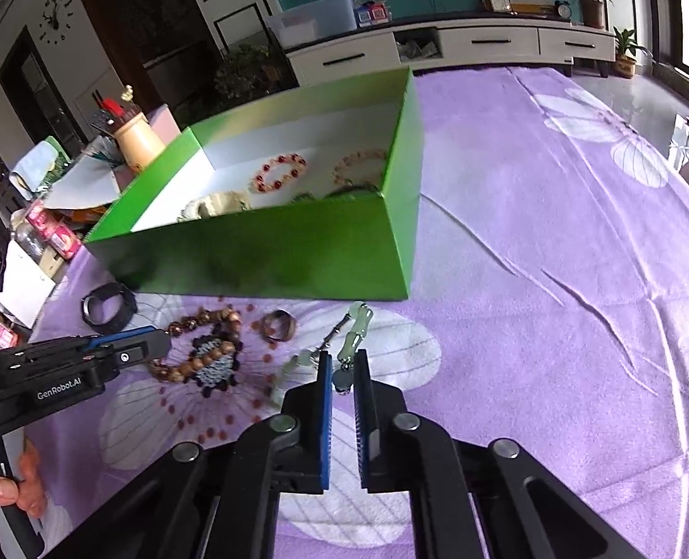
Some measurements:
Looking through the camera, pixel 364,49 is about 141 cm away.
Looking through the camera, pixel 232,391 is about 17 cm away.
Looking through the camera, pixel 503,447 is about 6 cm away.
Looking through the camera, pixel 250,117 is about 31 cm away.
